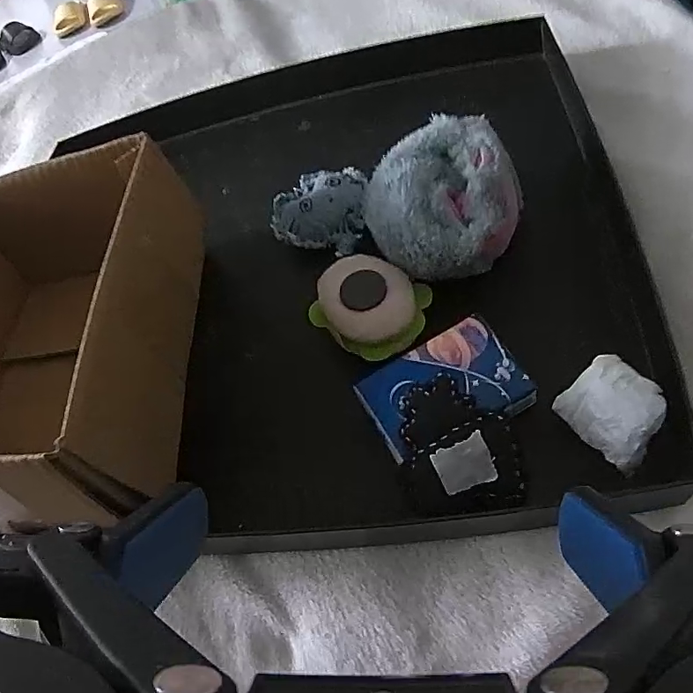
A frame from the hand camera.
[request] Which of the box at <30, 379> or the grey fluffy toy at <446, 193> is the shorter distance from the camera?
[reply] the grey fluffy toy
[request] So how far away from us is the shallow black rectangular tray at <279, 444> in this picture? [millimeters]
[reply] 307mm
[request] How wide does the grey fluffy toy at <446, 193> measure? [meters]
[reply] 0.077m
